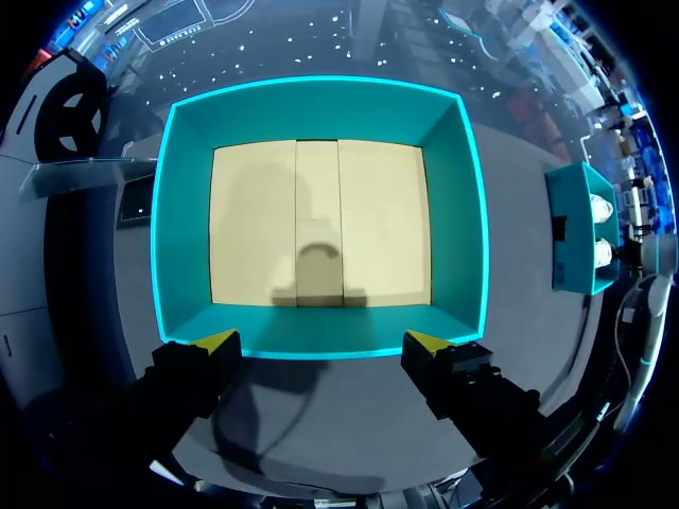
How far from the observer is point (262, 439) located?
0.337 m

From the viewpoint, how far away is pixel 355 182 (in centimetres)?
33.0

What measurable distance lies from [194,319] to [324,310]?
186 millimetres

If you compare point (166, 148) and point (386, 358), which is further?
point (386, 358)

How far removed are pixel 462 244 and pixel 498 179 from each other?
245mm

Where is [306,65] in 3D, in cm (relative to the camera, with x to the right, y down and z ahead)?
(-4.9, -38.0, 33.5)

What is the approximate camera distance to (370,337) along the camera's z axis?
0.227 meters

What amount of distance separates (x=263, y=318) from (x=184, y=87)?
536 mm

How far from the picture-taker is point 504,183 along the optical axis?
345mm

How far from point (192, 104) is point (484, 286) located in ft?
1.350

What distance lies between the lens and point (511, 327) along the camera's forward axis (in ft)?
1.144

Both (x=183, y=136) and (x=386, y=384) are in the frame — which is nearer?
(x=183, y=136)

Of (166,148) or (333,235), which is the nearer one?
(166,148)

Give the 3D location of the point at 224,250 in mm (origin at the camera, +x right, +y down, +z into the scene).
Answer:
(-166, -3, 327)

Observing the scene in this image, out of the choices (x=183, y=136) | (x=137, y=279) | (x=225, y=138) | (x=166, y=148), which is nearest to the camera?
(x=166, y=148)

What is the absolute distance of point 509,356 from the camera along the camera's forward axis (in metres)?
0.350

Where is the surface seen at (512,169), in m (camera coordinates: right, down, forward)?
(0.402, -0.185, 0.346)

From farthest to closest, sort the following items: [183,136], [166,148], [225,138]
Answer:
[225,138]
[183,136]
[166,148]

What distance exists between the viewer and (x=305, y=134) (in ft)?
1.017

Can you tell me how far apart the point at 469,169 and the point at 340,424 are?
47.2 cm

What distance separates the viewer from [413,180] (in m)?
0.333

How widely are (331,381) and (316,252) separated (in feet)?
0.725

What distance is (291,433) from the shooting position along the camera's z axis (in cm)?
33.9
